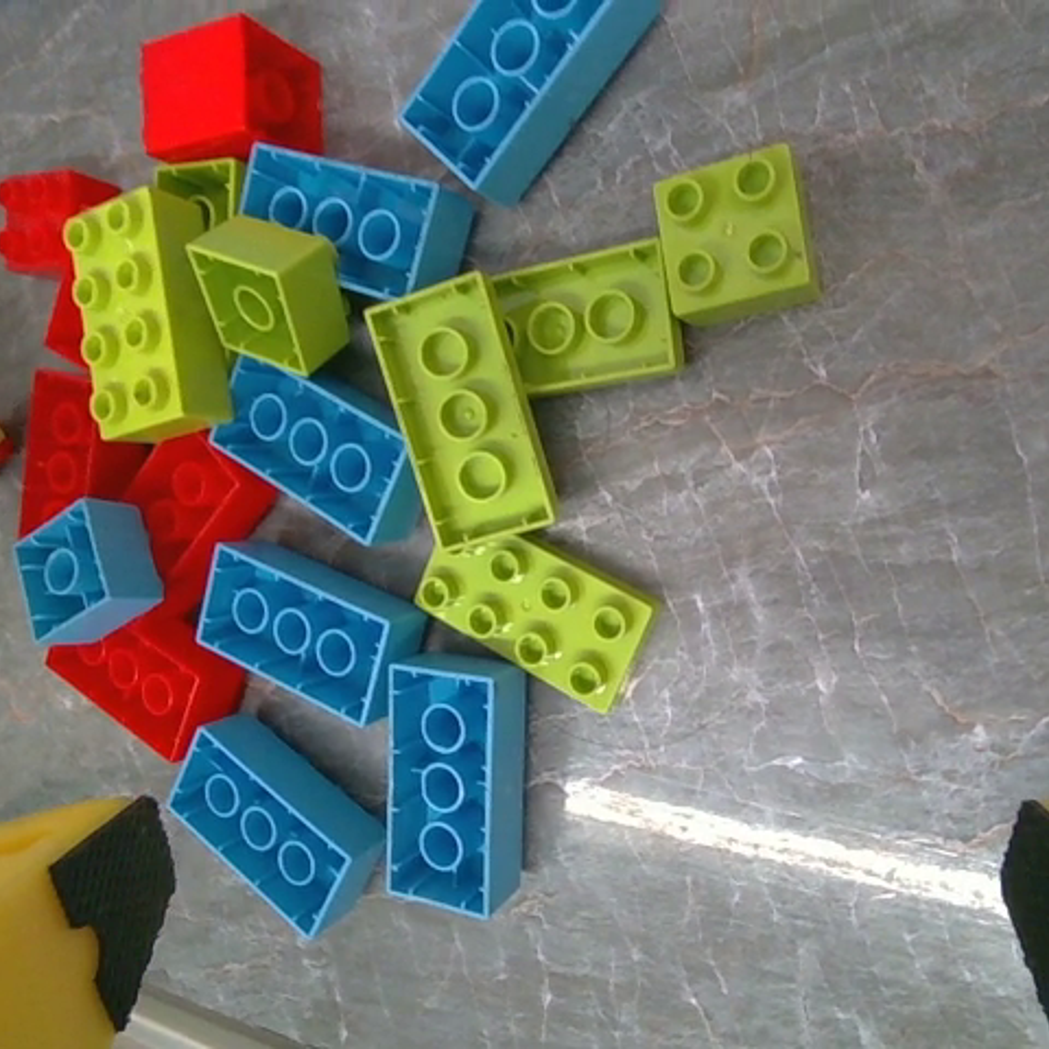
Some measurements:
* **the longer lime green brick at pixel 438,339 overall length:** 64 mm
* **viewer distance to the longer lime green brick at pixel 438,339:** 215 mm
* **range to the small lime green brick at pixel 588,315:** 211 mm
